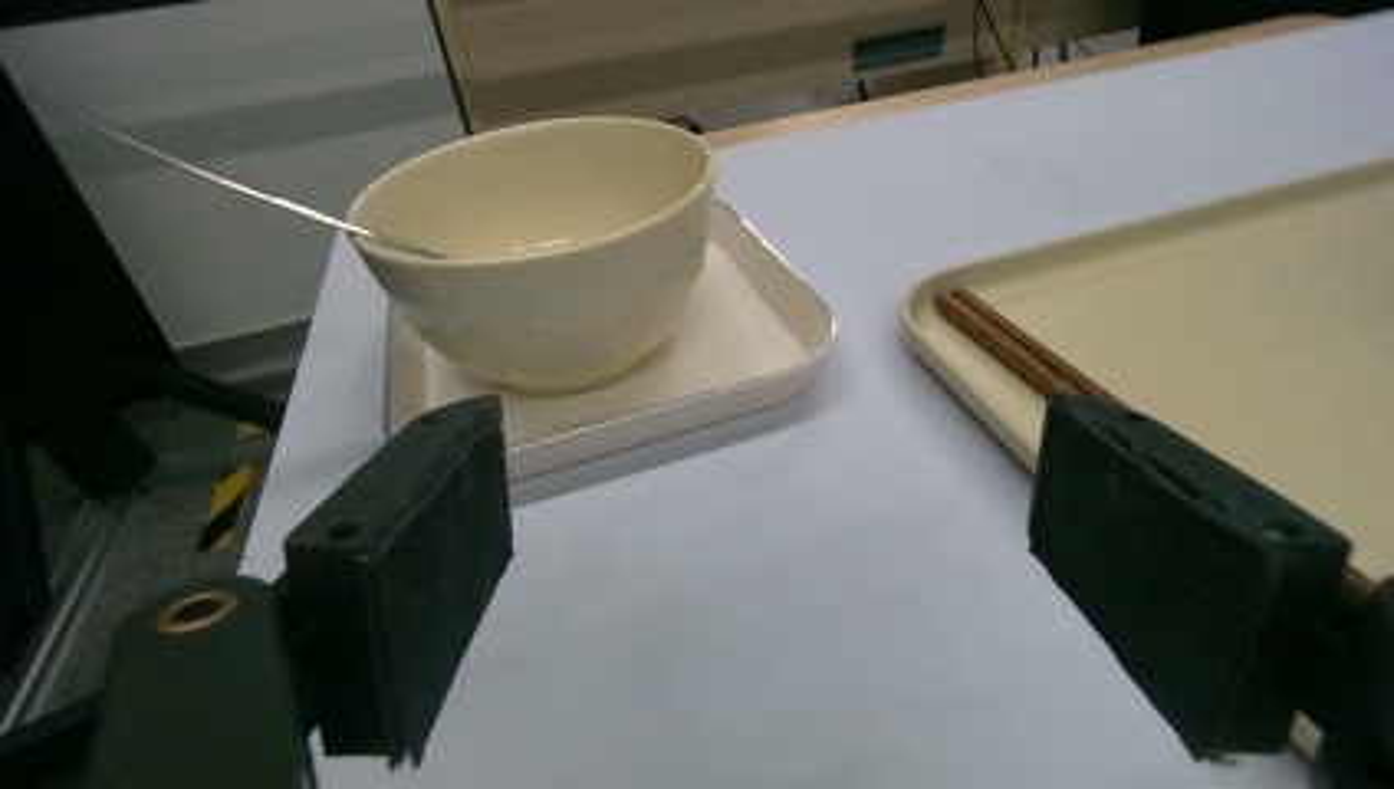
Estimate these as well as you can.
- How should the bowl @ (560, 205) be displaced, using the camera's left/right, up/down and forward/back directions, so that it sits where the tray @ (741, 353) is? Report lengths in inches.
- 2.8 inches to the right, 2.4 inches down, 1.2 inches back
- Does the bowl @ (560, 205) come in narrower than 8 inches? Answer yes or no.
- yes
